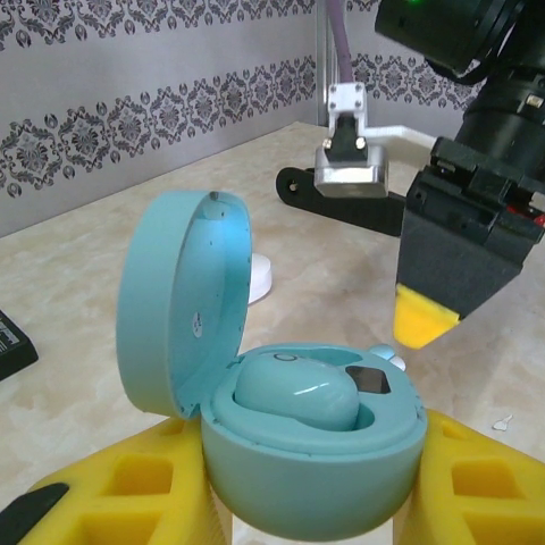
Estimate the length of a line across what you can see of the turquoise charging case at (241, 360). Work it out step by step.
True size ≈ 5.7 cm
Edge pixels: (129, 249), (394, 513)
Size in pixels = sqrt((394 - 129)^2 + (513 - 249)^2) = 374 px
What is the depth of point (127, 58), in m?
0.510
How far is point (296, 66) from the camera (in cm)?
74.2
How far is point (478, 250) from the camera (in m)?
0.209
